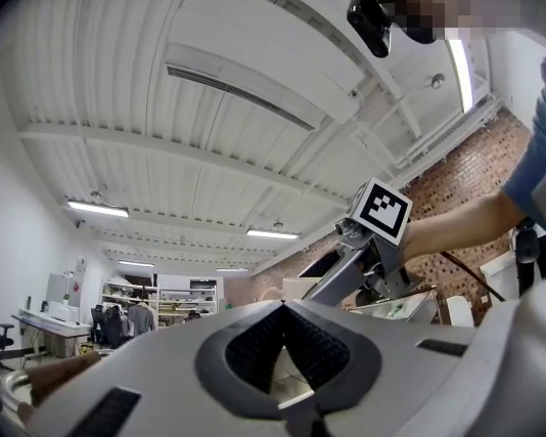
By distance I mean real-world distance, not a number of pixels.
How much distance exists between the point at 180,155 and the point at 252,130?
82.5 cm

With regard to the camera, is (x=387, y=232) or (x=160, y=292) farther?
(x=160, y=292)

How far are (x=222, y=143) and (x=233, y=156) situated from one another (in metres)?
0.219

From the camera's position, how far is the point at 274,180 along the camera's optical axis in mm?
2103

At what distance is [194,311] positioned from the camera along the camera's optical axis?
11.661 ft

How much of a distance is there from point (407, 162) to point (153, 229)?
4851 mm

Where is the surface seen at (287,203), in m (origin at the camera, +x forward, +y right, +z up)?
(2.817, 0.273, 0.283)

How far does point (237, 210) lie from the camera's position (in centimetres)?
281.0

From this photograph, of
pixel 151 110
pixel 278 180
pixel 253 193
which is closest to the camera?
pixel 151 110

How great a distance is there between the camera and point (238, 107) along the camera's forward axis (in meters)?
1.350

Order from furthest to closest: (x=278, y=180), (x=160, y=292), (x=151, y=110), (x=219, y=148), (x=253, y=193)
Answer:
(x=160, y=292) → (x=253, y=193) → (x=278, y=180) → (x=219, y=148) → (x=151, y=110)

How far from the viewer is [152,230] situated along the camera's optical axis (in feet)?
9.496

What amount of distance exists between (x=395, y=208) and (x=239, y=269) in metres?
4.496

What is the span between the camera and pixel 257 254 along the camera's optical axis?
13.740ft

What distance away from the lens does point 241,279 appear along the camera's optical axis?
14.805 feet

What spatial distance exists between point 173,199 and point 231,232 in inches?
52.45

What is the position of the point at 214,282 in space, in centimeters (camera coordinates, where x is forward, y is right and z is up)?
(420.8, -175.8, -191.7)

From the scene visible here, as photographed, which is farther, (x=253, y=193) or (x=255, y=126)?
(x=253, y=193)

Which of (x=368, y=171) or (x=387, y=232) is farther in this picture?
(x=368, y=171)

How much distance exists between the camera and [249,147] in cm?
178.5

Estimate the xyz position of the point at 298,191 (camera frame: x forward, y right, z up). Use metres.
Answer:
(2.346, 0.385, 0.411)

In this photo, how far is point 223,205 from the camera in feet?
8.637

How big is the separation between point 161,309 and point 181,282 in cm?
95.2
